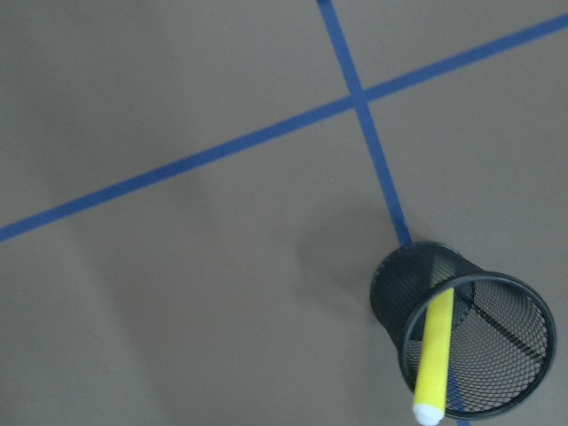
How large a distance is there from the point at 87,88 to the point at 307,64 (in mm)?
152

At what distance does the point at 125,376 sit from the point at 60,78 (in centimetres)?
22.7

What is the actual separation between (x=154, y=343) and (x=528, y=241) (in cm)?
29.2

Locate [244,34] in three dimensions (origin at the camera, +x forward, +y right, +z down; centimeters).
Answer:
(27.7, -2.7, -12.1)

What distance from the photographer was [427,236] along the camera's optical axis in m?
0.303

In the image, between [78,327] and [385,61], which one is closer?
[385,61]

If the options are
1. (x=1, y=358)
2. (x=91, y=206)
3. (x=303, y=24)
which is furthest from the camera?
(x=1, y=358)

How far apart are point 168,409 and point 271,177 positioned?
0.671 feet

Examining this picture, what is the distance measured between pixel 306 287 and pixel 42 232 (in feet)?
0.655

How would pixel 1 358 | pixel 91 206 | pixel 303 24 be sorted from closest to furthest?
pixel 303 24 < pixel 91 206 < pixel 1 358

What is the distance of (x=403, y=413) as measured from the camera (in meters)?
0.331

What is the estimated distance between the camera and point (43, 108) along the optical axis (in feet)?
0.940

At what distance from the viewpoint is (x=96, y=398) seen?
0.329 metres

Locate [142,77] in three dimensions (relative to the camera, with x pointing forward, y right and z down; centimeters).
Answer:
(28.2, -9.7, -9.4)

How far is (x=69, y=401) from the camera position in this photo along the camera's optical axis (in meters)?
0.329

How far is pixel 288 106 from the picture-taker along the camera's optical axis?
0.937 ft

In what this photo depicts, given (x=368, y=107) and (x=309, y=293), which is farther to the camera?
(x=309, y=293)

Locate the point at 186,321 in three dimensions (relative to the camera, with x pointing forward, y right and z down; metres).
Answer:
(0.316, -0.075, 0.082)

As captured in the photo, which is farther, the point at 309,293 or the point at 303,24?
the point at 309,293

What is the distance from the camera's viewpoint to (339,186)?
0.972 ft

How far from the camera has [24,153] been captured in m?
0.292

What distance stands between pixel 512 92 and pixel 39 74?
12.85 inches

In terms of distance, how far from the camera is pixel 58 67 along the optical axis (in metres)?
0.281
